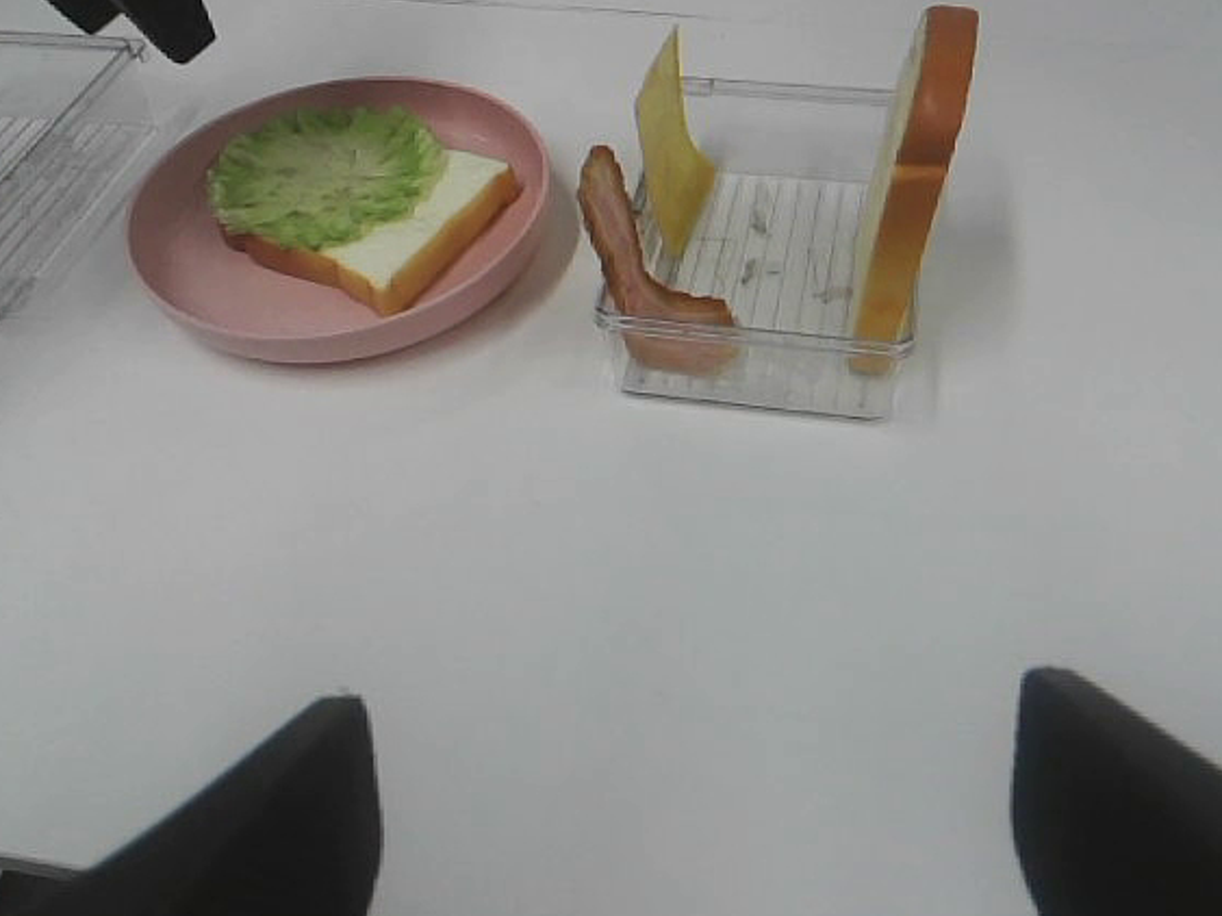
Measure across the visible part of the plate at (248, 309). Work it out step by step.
True size ≈ 20.0 cm
Edge pixels: (129, 220), (543, 220)
Size in the image = 543 − 129 = 414 px
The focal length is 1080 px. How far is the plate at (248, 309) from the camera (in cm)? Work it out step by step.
Depth = focal length × true size / size in the image = 1080 × 20.0 / 414 = 52.2 cm
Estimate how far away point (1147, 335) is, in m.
0.497
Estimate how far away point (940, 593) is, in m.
0.411
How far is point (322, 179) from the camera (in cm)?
54.2
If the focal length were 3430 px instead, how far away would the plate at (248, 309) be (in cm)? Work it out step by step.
Depth = focal length × true size / size in the image = 3430 × 20.0 / 414 = 165.7 cm
